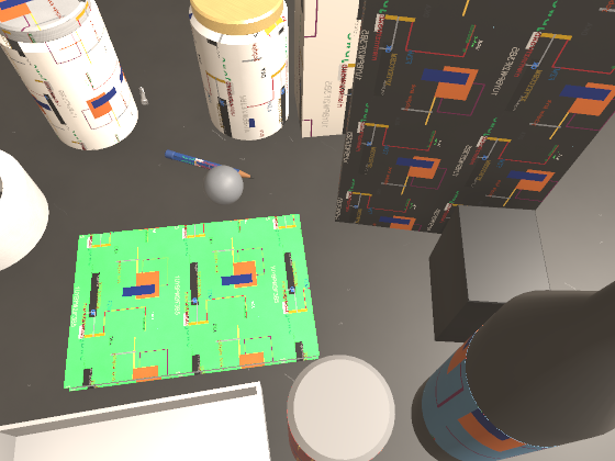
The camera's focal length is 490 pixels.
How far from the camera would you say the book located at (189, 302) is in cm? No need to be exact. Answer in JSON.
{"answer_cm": 44}
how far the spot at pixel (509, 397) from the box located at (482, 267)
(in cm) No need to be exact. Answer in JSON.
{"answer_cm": 15}
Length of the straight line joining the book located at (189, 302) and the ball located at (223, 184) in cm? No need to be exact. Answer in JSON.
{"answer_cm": 12}
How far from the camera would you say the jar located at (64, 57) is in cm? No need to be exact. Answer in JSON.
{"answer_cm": 43}
